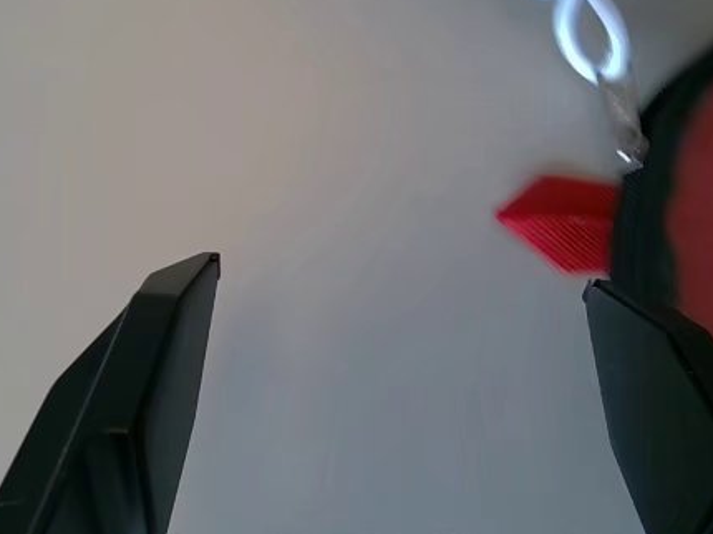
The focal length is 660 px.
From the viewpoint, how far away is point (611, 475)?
0.16 metres

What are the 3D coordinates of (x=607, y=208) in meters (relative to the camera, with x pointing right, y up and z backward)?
(0.068, 0.016, -0.177)

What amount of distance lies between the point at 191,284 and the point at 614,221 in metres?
0.12

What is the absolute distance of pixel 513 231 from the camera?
0.18 metres

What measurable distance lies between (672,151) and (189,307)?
134mm

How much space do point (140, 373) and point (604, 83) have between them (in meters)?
0.16

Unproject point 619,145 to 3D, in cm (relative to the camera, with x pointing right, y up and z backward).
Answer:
(7.4, 3.4, -18.4)

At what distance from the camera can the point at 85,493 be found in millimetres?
75

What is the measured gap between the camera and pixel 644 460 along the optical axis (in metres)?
0.10

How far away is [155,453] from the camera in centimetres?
8.5

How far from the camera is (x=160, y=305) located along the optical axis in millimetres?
99

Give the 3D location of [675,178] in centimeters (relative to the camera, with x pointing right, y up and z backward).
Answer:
(8.3, 2.3, -17.0)

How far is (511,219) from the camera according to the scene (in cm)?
18.3

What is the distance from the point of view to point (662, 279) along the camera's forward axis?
16.1cm

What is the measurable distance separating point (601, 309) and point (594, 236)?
0.06m

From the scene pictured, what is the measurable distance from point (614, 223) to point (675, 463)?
93 millimetres

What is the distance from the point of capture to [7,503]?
67mm
